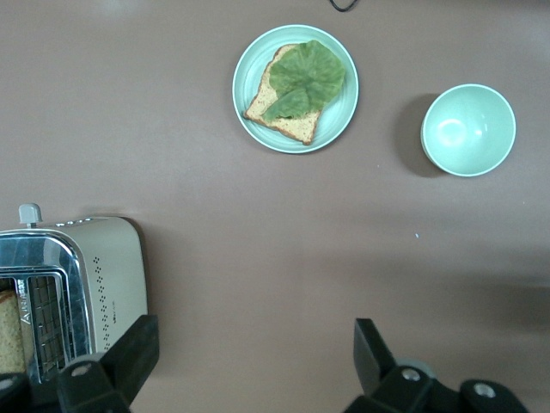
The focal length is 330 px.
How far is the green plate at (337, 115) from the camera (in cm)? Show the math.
True span ≈ 20.1 cm
Opposite edges: (295, 25), (295, 152)
Apparent span = 152 - 25 = 127 px
Distance from the camera = focal length × true span / apparent span = 330 × 20.1 / 127 = 52.2 cm
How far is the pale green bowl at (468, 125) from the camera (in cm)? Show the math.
True span ≈ 13.5 cm
Opposite edges: (468, 84), (468, 175)
Apparent span = 175 - 84 = 91 px
Distance from the camera = focal length × true span / apparent span = 330 × 13.5 / 91 = 49.0 cm
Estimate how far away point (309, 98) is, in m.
0.52
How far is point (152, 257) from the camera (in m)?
0.58
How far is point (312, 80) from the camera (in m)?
0.52
